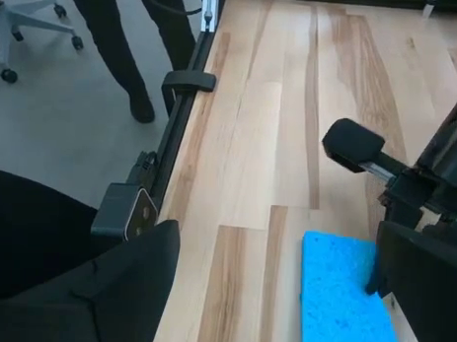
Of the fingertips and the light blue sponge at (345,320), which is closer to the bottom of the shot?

The light blue sponge at (345,320) is nearer the bottom of the shot than the fingertips.

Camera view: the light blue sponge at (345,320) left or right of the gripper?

Right, as far as I can tell.

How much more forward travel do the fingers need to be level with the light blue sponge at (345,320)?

8.8 cm.

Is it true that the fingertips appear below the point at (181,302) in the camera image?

No.

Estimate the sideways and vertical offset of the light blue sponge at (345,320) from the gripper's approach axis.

Move the gripper 6.1 cm to the right and 12.5 cm down.

